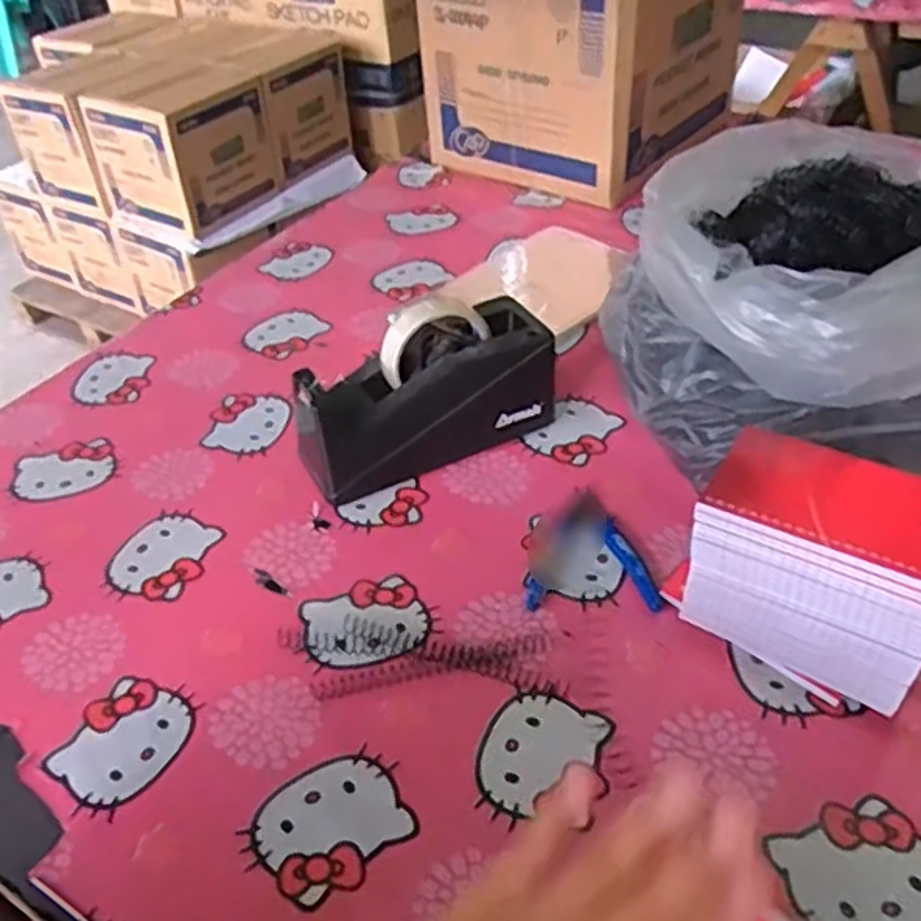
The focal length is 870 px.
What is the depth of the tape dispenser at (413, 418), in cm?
68.2
